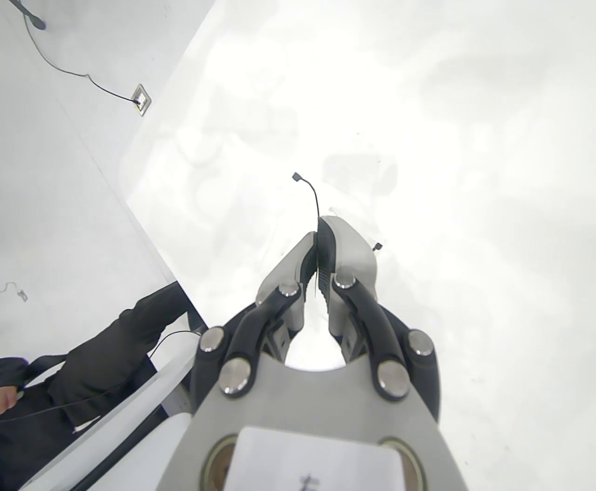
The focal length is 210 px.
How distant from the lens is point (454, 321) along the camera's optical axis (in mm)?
197

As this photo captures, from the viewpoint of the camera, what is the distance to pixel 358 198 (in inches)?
8.14

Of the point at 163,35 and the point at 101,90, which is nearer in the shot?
the point at 163,35

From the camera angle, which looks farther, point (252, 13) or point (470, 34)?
point (252, 13)

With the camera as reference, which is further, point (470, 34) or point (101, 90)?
point (101, 90)

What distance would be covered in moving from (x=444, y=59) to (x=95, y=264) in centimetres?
223.8

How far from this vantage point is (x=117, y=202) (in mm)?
1337

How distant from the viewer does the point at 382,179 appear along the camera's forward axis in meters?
0.196

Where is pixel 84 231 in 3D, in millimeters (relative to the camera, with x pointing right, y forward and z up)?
(-1677, 1503, -12)

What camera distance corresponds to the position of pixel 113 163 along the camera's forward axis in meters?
1.282

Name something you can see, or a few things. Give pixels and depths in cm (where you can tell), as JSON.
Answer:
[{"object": "zip tie", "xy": [316, 197]}, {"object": "tabletop", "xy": [419, 139], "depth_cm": 18.1}, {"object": "white label", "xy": [316, 457], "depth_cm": 4.4}]

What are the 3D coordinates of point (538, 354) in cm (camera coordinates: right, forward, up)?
(19.2, 17.8, -10.7)

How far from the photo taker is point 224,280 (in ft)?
0.930

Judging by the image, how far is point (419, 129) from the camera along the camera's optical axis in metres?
0.179

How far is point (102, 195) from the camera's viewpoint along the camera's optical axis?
1.372 m

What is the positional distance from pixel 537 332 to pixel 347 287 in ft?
0.686

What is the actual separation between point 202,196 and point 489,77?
31.1 centimetres

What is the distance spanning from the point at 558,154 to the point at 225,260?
0.338 meters
